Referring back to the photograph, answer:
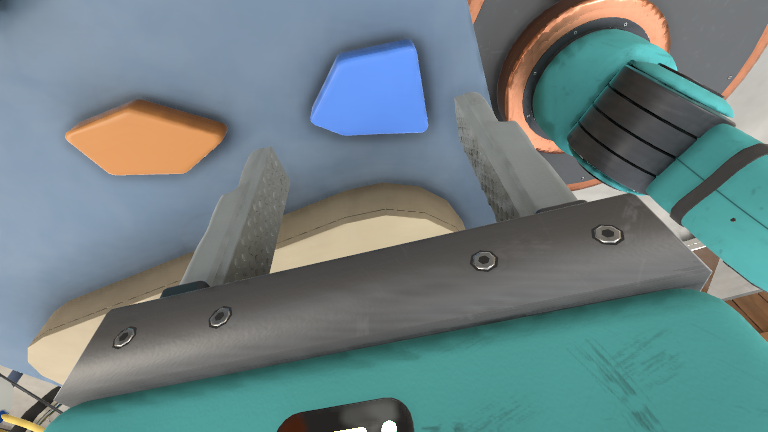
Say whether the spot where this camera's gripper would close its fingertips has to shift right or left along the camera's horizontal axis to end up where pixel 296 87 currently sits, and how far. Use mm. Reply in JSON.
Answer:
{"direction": "left", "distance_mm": 37}

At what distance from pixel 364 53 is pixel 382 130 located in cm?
3.8

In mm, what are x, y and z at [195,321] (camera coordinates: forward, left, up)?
(67, 36, -20)

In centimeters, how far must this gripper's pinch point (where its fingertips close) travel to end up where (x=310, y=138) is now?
6.0

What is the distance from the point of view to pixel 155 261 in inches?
10.04

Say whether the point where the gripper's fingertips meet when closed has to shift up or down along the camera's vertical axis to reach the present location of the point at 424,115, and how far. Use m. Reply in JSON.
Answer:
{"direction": "up", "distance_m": 0.020}

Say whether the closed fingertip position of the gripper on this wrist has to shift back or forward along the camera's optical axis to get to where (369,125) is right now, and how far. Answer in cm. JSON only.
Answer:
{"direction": "forward", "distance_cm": 3.0}

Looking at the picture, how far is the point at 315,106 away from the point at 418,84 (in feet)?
0.170

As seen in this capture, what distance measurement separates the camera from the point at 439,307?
5.6 cm

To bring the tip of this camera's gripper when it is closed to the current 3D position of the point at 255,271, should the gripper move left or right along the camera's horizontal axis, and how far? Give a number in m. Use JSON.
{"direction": "left", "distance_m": 0.033}

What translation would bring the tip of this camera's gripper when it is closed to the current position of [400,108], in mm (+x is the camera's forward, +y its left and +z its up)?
(25, -16, 22)

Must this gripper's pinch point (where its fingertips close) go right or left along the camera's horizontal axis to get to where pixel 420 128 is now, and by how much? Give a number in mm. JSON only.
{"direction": "right", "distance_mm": 27}

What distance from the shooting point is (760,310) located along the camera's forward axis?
1.854 metres

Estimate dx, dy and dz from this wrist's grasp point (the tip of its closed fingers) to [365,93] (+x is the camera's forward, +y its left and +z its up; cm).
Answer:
(1.9, 0.1, 2.8)

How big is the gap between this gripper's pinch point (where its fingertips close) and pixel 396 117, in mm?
37

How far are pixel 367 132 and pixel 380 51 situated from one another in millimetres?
40

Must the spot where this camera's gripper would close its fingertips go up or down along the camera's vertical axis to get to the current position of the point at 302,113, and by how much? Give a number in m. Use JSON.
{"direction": "up", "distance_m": 0.024}

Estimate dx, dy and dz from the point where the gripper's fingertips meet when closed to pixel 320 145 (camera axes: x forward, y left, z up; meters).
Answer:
(0.052, 0.029, 0.009)

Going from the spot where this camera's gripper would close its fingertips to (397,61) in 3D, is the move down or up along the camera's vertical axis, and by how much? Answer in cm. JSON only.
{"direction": "up", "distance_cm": 3.9}

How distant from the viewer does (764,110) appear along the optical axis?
118.7cm
